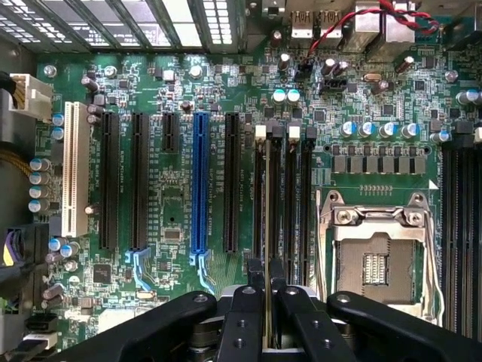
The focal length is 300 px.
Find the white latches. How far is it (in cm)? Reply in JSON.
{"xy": [260, 132], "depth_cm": 18.0}
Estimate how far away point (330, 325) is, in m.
0.09
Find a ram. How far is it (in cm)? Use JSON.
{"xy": [266, 219], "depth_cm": 19.1}
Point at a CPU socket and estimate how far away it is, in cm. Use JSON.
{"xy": [376, 256], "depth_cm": 19.3}
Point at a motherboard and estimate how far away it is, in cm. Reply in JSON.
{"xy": [172, 249], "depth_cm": 19.8}
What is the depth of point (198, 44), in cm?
19.1
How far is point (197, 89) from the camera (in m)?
0.20
